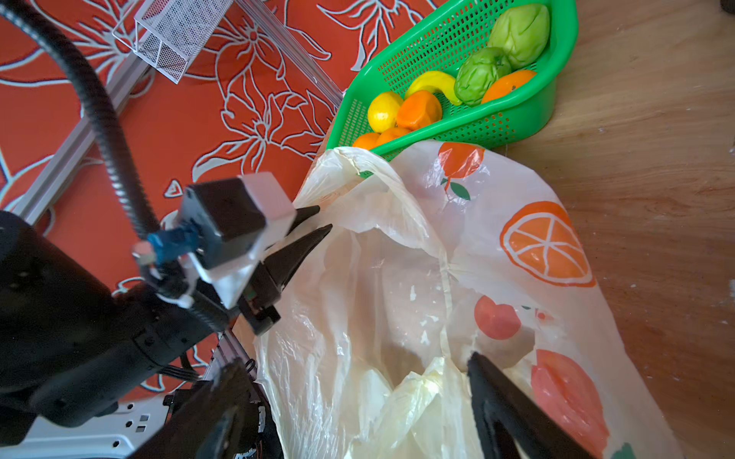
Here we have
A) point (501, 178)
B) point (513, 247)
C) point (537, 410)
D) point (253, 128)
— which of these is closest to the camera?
point (537, 410)

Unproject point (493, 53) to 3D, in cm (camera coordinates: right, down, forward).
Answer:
(17.7, -20.7, 33.7)

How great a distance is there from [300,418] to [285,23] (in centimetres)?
83.1

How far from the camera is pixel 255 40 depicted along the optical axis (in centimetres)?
69.6

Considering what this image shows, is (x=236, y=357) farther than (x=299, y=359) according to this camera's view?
Yes

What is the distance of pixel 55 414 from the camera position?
14.7cm

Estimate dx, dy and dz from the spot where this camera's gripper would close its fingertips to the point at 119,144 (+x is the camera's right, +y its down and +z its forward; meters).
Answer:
(-0.090, -0.078, 0.004)

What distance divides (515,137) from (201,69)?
27.22 inches

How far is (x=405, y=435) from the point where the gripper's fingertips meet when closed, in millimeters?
155

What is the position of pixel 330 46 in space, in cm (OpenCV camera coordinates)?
(-7.7, -45.2, 70.4)

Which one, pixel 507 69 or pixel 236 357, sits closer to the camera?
pixel 507 69

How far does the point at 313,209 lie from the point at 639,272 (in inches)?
10.92

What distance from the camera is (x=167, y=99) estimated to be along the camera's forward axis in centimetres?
57.9

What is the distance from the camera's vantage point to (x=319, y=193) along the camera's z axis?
265 mm

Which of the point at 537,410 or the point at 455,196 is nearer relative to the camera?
the point at 537,410

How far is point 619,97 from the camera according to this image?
275mm

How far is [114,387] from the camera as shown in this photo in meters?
0.16

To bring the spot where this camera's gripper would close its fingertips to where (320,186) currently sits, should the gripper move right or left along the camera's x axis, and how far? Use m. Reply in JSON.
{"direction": "left", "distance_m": 0.038}

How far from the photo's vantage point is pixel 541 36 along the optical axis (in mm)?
332

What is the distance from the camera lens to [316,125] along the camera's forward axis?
2.726 feet

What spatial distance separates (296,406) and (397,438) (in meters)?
0.11

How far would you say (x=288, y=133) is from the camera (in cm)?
77.2

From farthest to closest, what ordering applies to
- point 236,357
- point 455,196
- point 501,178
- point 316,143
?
point 316,143
point 236,357
point 455,196
point 501,178

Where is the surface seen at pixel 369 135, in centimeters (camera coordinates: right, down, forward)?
(1.9, -14.6, 46.7)

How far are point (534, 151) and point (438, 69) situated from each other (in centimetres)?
27.0

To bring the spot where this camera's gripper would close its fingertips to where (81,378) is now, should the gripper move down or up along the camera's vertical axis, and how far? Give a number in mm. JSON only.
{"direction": "down", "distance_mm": 35}

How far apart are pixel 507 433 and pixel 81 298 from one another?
0.20 metres
